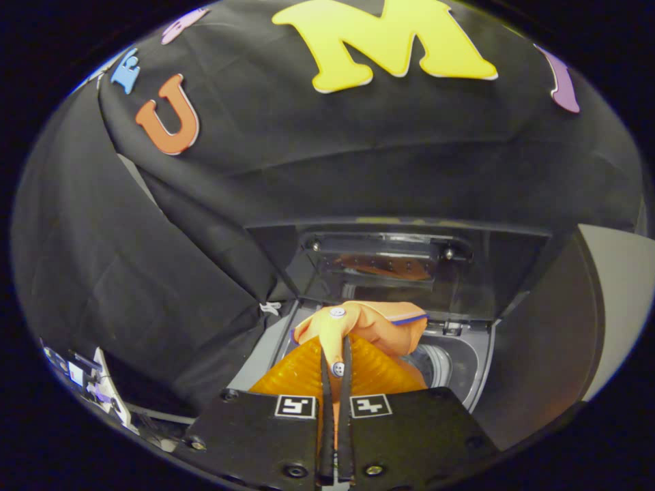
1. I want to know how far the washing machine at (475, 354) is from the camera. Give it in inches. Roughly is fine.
9 in.
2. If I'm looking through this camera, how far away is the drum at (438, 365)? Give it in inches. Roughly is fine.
10 in.
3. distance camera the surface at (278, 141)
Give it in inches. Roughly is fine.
18 in.
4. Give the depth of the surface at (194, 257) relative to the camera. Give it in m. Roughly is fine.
0.81 m.
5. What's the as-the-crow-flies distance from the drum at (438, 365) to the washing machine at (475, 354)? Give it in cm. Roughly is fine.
7 cm.
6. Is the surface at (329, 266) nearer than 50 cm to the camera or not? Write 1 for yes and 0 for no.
1
